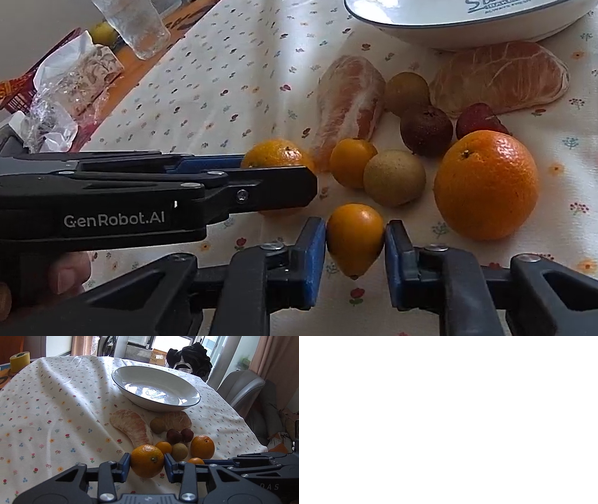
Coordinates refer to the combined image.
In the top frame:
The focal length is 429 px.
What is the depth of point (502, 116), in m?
0.210
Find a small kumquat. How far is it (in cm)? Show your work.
Location: (355, 238)
Opposite edges: (355, 203), (355, 279)
Span in the image = 279 − 203 = 76 px
True span ≈ 2.5 cm
Depth = focal length × true span / span in the image = 429 × 2.5 / 76 = 14.1 cm
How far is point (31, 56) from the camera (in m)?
1.056
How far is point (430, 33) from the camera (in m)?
0.216
